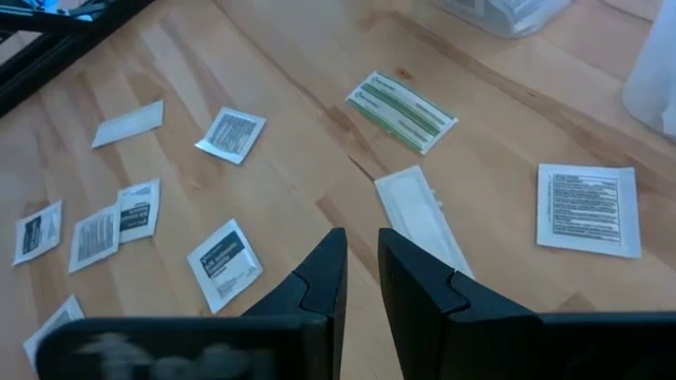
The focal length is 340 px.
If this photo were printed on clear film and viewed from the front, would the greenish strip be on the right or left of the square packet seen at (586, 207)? left
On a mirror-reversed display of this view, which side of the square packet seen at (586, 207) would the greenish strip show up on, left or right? right
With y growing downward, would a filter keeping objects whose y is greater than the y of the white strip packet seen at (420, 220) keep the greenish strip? no
